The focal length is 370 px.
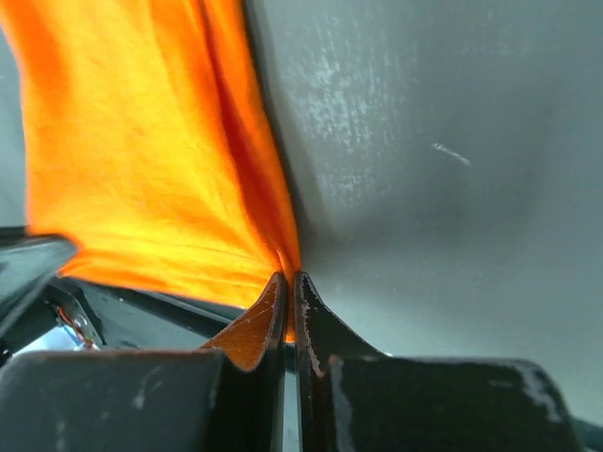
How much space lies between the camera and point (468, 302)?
0.404ft

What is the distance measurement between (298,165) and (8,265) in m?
0.176

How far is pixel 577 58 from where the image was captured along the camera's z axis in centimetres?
7.8

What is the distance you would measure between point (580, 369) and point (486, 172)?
0.070 meters

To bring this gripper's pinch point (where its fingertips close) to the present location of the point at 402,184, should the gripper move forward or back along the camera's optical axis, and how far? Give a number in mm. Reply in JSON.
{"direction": "back", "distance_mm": 34}

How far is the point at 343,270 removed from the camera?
5.87 inches

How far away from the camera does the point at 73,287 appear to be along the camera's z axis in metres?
0.373

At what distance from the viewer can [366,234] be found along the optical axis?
0.438 ft

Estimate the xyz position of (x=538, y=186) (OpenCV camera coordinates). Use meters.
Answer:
(0.061, -0.011, 0.094)

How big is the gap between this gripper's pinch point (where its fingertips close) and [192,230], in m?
0.049

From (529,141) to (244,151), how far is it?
89 mm

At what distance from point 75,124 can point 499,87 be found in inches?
7.06

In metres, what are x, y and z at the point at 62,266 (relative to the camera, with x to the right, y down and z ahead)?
(-0.139, 0.022, 0.213)

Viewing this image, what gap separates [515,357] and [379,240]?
60 millimetres

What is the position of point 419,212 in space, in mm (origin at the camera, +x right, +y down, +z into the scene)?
(37, -5, 117)

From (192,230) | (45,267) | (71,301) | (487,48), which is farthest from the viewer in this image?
(71,301)

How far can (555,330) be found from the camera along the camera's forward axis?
0.363 feet

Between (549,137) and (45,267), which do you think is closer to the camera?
(549,137)

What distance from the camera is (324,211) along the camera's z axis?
0.455 feet

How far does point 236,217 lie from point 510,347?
0.108 meters

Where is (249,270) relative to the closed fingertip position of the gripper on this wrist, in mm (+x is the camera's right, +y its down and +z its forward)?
(-19, -2, 9)

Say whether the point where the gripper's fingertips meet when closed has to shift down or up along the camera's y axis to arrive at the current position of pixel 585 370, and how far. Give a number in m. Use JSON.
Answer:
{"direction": "down", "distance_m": 0.023}

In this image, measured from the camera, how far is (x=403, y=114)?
10.4cm

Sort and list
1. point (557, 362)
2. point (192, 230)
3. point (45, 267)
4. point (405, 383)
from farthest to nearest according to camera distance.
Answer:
point (45, 267) > point (192, 230) > point (557, 362) > point (405, 383)

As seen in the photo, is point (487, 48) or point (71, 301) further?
point (71, 301)

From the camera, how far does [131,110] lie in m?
0.155

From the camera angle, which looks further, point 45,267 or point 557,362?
point 45,267
